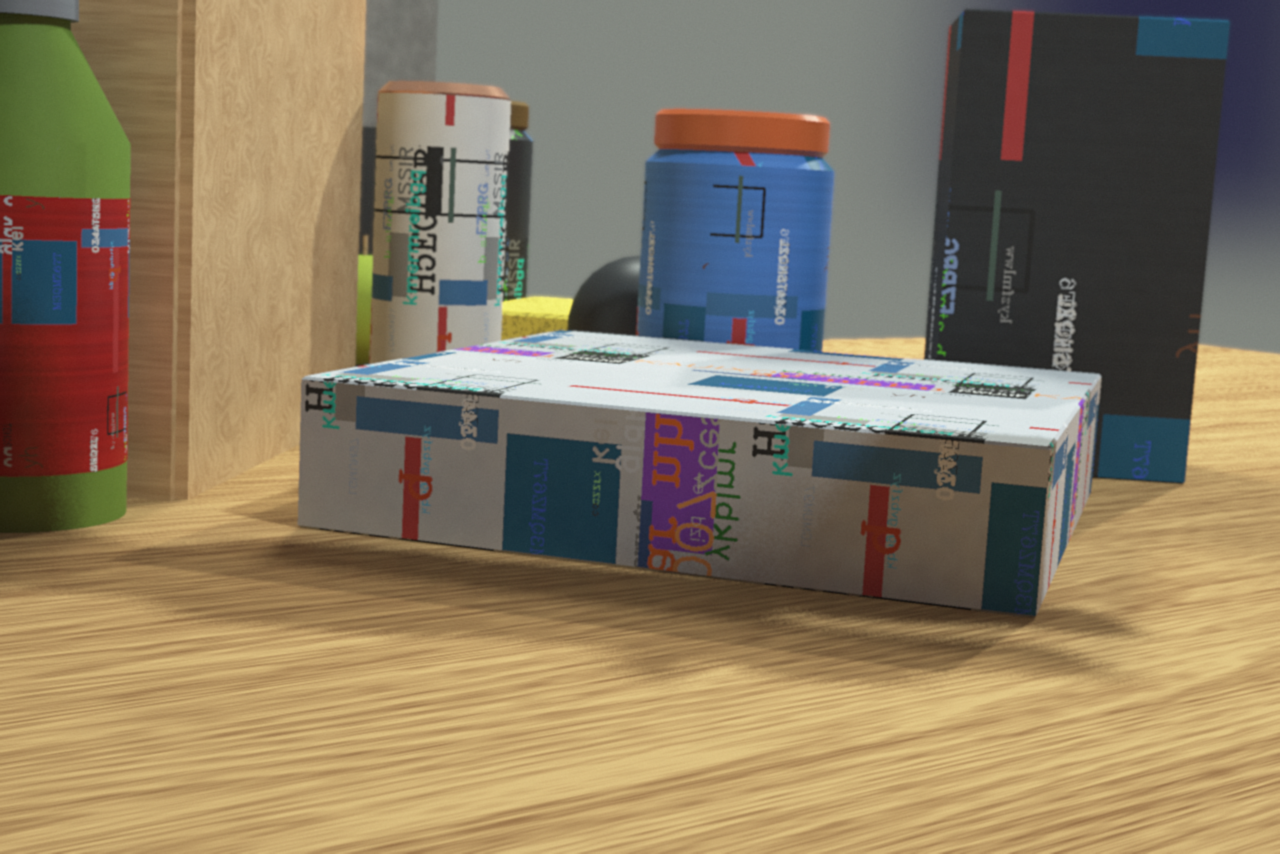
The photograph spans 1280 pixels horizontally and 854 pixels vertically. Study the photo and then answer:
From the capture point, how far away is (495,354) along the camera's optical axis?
1.836 ft

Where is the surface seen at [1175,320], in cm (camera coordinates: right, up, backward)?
(19.5, 3.9, -63.2)

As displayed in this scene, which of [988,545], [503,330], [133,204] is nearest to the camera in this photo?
[988,545]

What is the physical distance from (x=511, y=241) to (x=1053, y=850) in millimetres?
682

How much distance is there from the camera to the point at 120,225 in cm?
46.8

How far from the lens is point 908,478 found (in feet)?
1.40

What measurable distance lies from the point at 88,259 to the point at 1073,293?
35.1 centimetres

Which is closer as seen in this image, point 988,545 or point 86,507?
point 988,545

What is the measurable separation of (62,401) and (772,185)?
0.931 ft

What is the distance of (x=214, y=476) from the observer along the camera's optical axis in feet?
1.75

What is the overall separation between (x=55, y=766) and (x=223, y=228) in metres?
0.27

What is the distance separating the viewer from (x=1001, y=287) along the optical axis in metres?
0.64

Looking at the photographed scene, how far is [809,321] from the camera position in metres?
0.66

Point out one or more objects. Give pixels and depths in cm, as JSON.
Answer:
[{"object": "box", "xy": [1081, 213], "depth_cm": 63.0}]

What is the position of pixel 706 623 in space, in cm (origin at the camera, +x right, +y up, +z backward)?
(1.5, -4.5, -40.0)

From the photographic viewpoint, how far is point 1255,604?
17.68 inches

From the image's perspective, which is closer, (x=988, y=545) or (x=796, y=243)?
(x=988, y=545)

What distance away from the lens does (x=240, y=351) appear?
0.55 m
